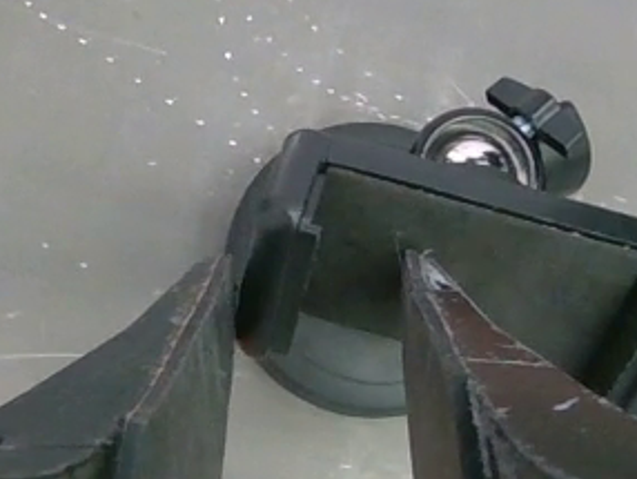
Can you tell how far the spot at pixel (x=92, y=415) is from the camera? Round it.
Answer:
0.08 m.
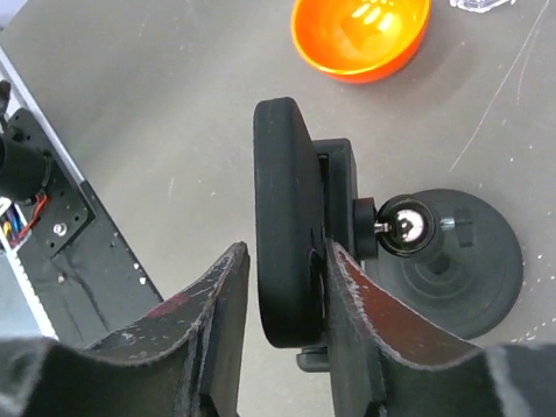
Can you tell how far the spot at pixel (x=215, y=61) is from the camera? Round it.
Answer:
0.47 m.
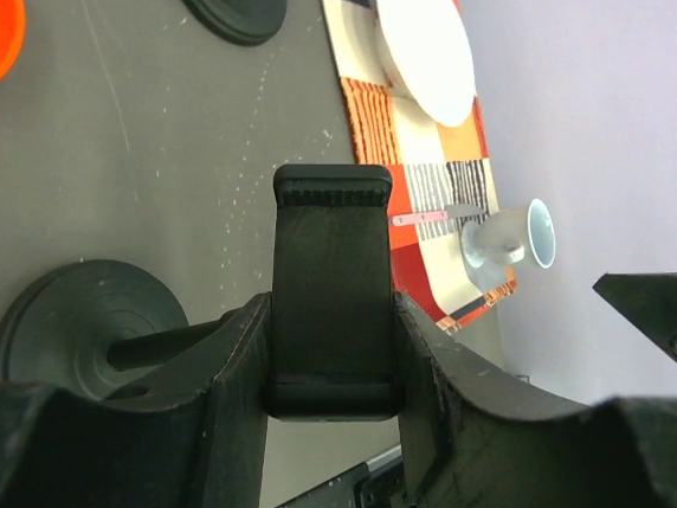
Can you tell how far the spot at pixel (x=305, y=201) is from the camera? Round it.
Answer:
0.14 m.
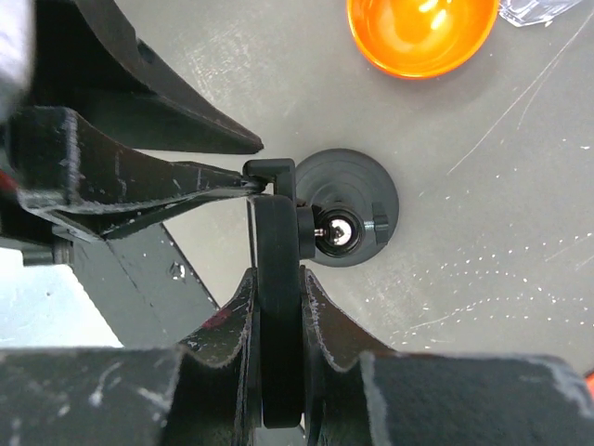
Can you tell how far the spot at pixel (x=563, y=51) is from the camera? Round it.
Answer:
0.32 m.
